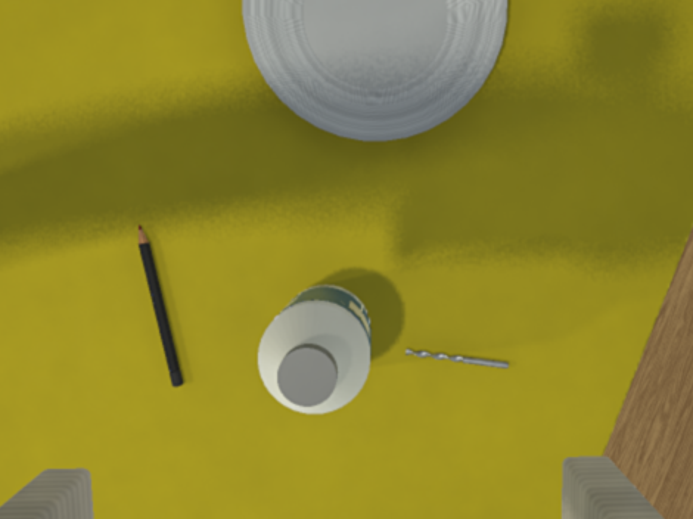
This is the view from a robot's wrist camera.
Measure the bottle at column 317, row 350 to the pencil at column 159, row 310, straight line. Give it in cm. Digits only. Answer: 19
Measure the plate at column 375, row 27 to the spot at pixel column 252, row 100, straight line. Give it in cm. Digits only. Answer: 10
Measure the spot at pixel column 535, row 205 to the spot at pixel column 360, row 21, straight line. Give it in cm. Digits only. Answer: 17
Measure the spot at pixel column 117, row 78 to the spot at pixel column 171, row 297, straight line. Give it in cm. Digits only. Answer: 15
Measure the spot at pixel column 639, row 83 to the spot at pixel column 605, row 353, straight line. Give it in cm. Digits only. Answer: 19
